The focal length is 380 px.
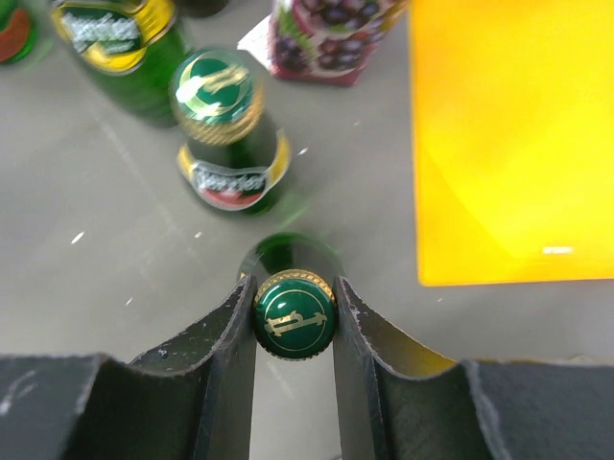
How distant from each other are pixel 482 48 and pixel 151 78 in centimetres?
27.4

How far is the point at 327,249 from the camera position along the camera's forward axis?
1.001 ft

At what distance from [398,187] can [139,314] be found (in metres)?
0.230

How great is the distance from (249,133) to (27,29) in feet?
0.833

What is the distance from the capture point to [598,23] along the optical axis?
32.9cm

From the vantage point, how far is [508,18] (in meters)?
0.324

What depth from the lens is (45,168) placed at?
283mm

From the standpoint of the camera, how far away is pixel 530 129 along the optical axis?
32.1 centimetres

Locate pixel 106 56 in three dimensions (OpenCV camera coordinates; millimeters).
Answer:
(-99, -88, 184)

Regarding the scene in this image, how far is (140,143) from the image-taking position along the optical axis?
0.955 ft

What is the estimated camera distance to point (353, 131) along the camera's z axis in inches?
12.24

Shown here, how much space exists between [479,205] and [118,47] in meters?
0.282

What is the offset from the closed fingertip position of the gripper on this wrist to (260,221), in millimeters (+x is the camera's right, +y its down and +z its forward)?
(-33, -29, 151)

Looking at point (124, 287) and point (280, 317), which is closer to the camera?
point (280, 317)

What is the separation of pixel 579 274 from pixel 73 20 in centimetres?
39.7

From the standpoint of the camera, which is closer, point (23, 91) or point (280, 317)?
point (280, 317)

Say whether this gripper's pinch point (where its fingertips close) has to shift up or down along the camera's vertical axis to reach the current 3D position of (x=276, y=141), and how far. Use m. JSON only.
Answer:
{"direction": "up", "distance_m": 0.064}

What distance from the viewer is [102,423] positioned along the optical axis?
32 mm

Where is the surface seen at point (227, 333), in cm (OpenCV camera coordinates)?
(-1.9, 2.4, 8.8)

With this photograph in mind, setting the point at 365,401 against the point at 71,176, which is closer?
the point at 365,401

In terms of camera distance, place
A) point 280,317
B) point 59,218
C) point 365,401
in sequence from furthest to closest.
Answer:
point 59,218
point 280,317
point 365,401

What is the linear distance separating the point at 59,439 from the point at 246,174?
0.484 feet

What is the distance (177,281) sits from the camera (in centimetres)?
29.1

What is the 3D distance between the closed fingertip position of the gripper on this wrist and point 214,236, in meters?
0.163

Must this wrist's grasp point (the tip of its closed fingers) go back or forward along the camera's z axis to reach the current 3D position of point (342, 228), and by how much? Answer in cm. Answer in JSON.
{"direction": "forward", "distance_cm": 15.8}

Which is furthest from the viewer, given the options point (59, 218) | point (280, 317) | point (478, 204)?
point (478, 204)

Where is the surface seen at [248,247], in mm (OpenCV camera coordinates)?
(-46, 12, 298)
